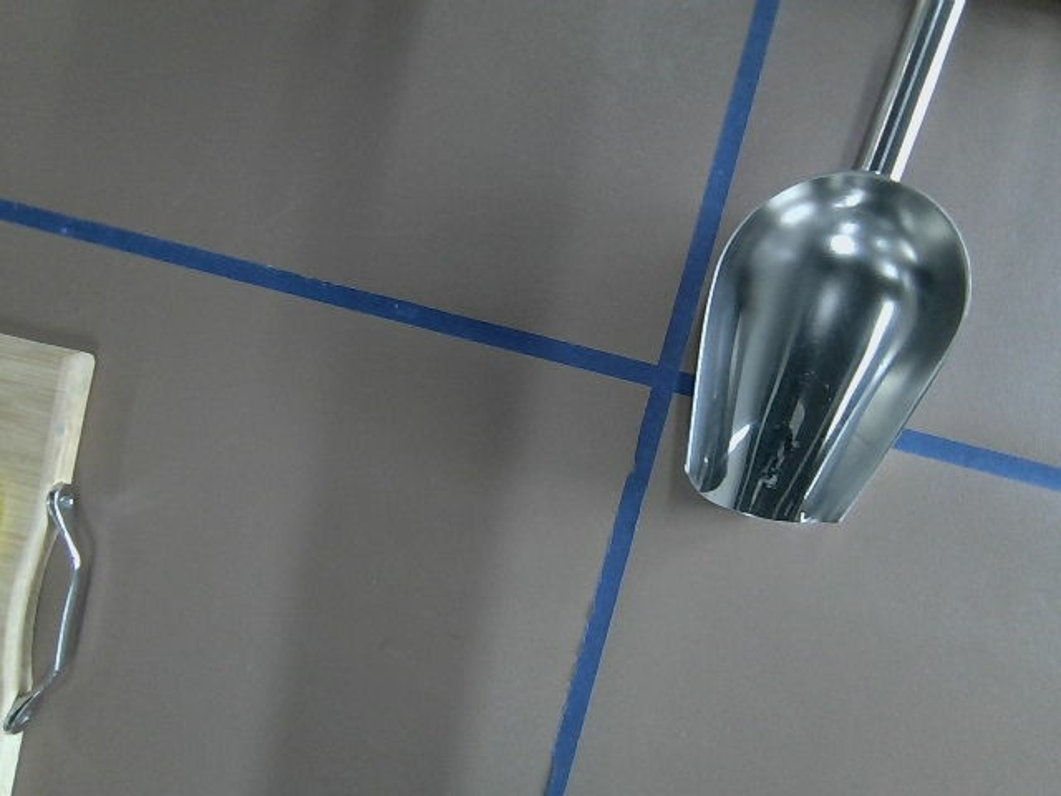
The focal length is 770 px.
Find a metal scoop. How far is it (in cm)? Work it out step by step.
Position in the image: (838, 299)
Opposite edges: (757, 211), (963, 314)
Apparent span = sqrt((963 - 757)^2 + (314 - 211)^2) = 230 px
Actual span ≈ 9.0 cm
Distance from the camera = focal length * actual span / apparent span = 770 * 9.0 / 230 = 30.1 cm
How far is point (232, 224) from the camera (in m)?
0.356
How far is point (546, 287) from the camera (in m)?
0.349
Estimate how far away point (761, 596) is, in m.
0.347
